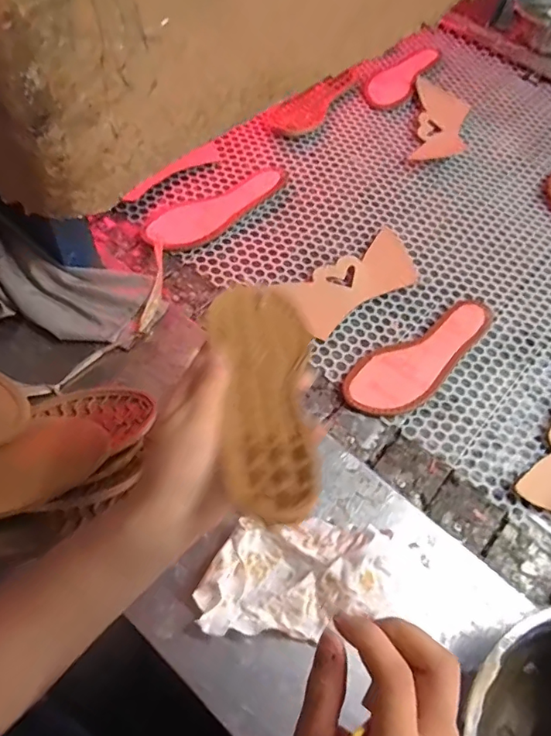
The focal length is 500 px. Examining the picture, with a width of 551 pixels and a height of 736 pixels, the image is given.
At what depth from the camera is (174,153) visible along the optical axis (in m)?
0.50

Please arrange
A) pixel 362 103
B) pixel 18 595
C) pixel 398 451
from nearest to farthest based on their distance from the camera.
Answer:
1. pixel 18 595
2. pixel 398 451
3. pixel 362 103

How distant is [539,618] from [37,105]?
0.53 meters

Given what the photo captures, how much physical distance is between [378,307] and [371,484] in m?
0.24

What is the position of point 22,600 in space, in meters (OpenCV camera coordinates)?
(-0.158, 0.145, 0.314)

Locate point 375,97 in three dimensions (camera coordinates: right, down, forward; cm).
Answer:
(16.5, -44.6, 82.8)

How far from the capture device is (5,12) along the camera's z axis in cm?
32.7

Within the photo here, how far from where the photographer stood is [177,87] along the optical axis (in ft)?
1.52

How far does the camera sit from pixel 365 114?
0.81m

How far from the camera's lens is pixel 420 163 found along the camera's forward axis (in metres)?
0.75

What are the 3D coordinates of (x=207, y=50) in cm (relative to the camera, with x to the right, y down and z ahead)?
(-6.3, -29.2, 46.3)

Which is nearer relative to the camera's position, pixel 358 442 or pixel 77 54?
pixel 77 54

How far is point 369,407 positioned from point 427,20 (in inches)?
22.90

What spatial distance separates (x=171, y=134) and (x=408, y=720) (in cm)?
49.4

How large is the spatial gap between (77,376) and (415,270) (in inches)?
16.86

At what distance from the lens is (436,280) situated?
644 mm

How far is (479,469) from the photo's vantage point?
0.51 metres

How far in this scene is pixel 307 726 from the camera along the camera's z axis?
0.791 feet

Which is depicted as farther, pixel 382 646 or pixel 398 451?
pixel 398 451

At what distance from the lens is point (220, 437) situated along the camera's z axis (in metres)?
0.30

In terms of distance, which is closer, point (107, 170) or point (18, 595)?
point (18, 595)

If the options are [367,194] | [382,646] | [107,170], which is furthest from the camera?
[367,194]

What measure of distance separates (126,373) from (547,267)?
1.832 ft
